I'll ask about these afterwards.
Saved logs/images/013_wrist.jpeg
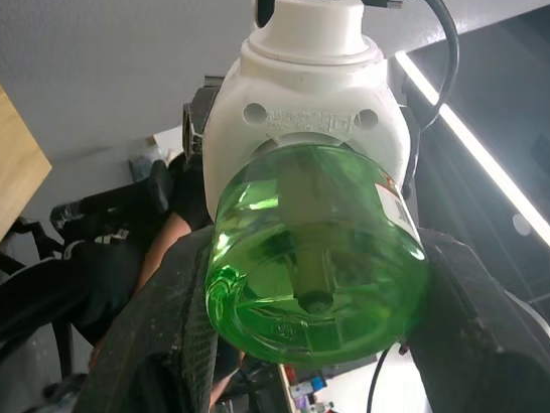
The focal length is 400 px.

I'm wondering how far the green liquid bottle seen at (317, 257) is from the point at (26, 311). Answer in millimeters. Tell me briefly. Approximately 967 millimetres.
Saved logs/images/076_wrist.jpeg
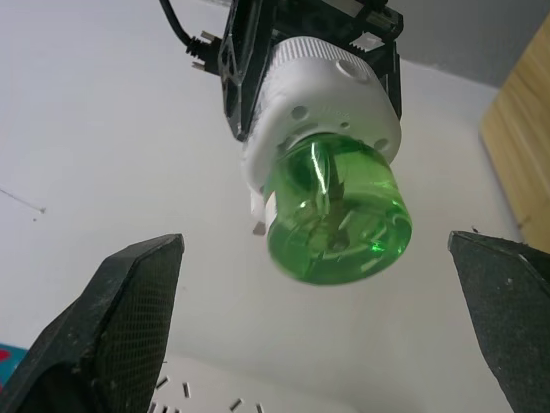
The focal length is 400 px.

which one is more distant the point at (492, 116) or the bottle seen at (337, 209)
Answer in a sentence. The point at (492, 116) is further.
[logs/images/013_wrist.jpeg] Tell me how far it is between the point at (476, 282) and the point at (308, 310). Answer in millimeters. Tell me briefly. Around 29 millimetres.
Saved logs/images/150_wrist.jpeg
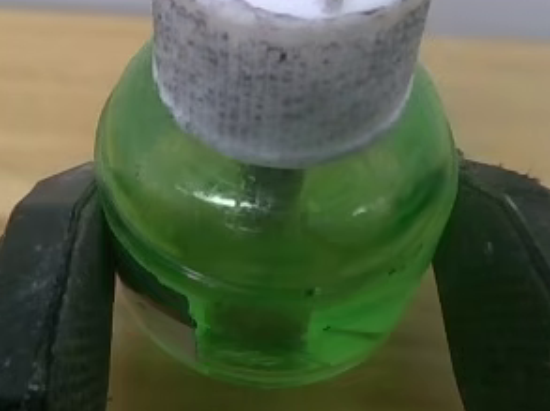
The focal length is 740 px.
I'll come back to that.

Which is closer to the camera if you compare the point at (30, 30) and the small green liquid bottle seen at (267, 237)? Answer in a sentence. It looks like the small green liquid bottle seen at (267, 237) is nearer.
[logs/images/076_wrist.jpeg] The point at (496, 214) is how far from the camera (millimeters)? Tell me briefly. About 435 millimetres from the camera.
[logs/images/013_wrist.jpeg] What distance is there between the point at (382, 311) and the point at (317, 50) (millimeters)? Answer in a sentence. The distance is about 58 millimetres.
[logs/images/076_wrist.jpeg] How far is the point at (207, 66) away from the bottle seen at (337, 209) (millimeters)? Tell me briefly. Just about 150 millimetres.
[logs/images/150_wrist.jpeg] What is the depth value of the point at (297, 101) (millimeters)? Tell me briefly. 60 millimetres from the camera.
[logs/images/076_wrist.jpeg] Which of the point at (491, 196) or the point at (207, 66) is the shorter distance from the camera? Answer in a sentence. The nearer one is the point at (207, 66).
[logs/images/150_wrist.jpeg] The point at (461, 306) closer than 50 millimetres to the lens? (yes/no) no
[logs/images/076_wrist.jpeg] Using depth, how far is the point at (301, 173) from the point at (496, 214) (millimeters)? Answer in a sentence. I get 386 millimetres.
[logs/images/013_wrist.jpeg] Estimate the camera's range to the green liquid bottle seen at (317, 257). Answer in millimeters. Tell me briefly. Close to 67 millimetres.
